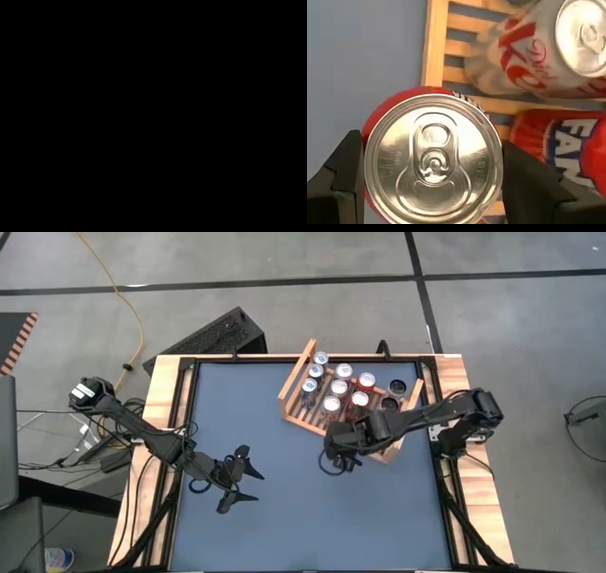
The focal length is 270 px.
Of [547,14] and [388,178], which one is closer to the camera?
[388,178]

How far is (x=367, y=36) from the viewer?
0.273 m

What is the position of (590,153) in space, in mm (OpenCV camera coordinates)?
(96, 30, 214)

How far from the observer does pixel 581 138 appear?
0.733 feet

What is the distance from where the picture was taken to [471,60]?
0.273 meters

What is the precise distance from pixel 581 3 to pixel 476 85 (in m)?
0.123

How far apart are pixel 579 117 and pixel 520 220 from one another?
17.2 centimetres

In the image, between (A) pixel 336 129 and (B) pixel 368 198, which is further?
(A) pixel 336 129

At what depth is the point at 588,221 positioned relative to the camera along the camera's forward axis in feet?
0.220

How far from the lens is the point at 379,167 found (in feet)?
0.297

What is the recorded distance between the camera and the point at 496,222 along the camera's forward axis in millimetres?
293

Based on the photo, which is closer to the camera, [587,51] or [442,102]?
[442,102]

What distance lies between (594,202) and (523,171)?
0.076 ft

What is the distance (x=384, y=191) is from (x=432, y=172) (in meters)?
0.018

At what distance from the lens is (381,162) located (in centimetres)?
9.2

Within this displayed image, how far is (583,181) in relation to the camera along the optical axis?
0.224 m

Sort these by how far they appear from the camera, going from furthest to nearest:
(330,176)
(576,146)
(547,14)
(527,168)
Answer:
(576,146)
(547,14)
(527,168)
(330,176)

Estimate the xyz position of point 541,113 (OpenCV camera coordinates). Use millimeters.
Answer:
(83, 1, 287)

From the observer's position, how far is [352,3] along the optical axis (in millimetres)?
270

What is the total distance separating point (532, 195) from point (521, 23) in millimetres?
149

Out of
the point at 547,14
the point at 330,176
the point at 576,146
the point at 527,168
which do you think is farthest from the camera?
the point at 576,146

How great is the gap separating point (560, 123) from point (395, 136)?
194mm

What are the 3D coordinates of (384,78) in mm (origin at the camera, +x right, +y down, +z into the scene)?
(-75, -34, 276)
